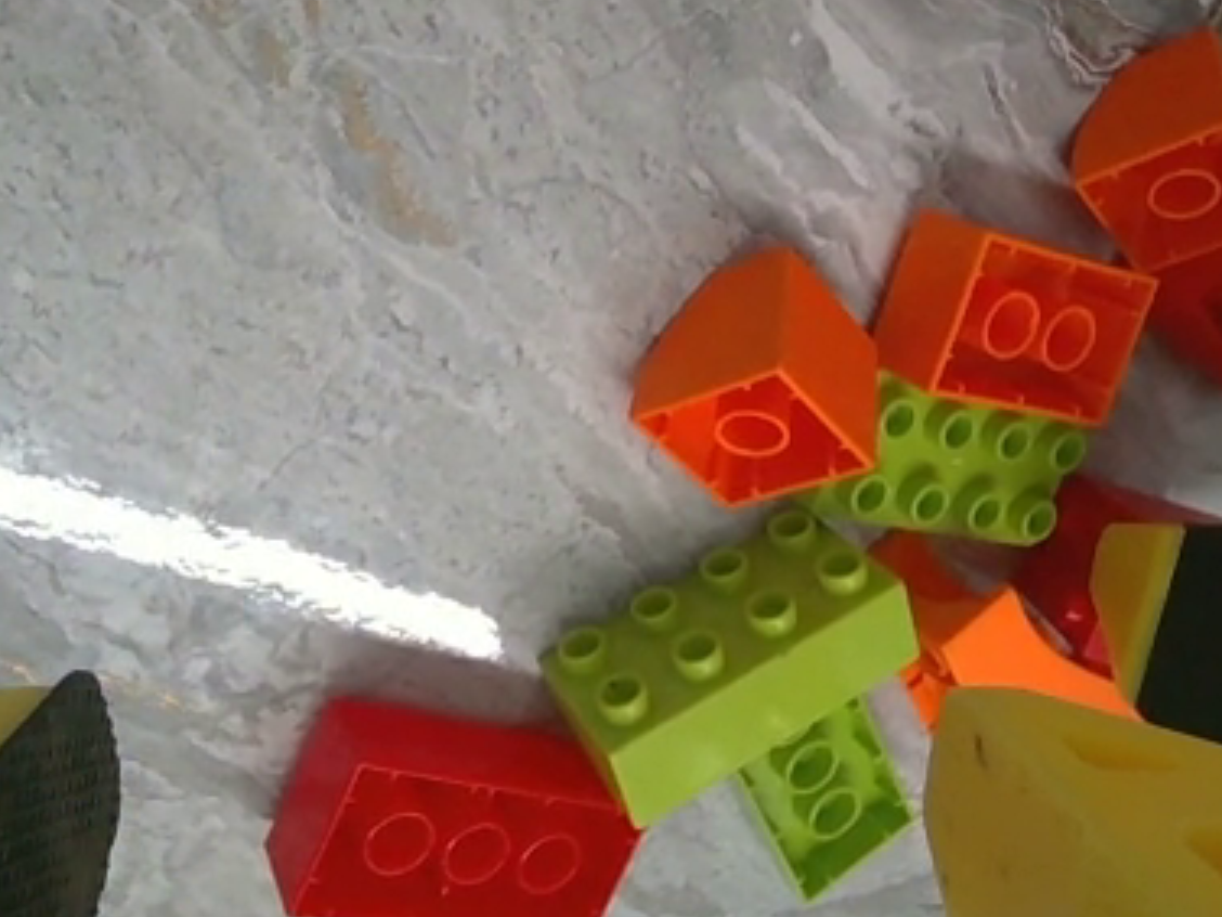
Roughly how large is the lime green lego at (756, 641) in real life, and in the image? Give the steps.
Real size ≈ 6.5 cm
Endpoints: (583, 744), (882, 567)
Apparent size = √((882 - 583)² + (744 - 567)²) = 347 px
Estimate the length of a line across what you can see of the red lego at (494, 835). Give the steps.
Real size ≈ 6.7 cm
Endpoints: (281, 799), (627, 859)
Apparent size = √((627 - 281)² + (859 - 799)²) = 351 px
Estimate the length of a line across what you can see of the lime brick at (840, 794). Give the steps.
Real size ≈ 3.1 cm
Endpoints: (767, 837), (891, 766)
Apparent size = √((891 - 767)² + (837 - 766)²) = 143 px
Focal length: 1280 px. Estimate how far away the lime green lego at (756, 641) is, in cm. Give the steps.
Distance from the camera = focal length × real size / apparent size = 1280 × 6.5 / 347 = 24.0 cm
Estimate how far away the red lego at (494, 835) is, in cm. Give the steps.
Distance from the camera = focal length × real size / apparent size = 1280 × 6.7 / 351 = 24.4 cm
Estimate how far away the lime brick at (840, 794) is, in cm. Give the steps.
Distance from the camera = focal length × real size / apparent size = 1280 × 3.1 / 143 = 27.7 cm
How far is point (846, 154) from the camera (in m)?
0.24
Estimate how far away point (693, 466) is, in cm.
23.5
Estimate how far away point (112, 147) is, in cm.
18.9
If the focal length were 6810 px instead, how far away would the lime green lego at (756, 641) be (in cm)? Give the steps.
Distance from the camera = focal length × real size / apparent size = 6810 × 6.5 / 347 = 127.6 cm
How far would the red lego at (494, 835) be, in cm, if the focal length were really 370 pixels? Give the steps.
Distance from the camera = focal length × real size / apparent size = 370 × 6.7 / 351 = 7.1 cm
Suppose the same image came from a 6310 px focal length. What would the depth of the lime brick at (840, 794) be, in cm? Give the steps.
Distance from the camera = focal length × real size / apparent size = 6310 × 3.1 / 143 = 136.8 cm
